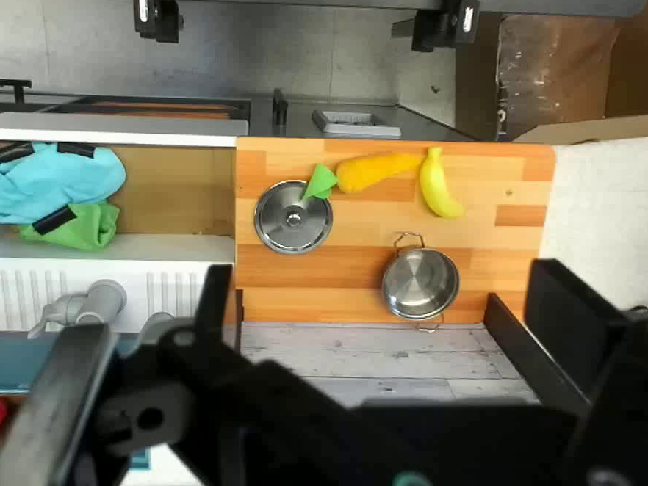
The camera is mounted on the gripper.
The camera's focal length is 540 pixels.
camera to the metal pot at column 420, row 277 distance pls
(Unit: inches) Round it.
About 28in.
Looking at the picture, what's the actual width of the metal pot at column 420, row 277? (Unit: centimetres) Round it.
About 10cm.
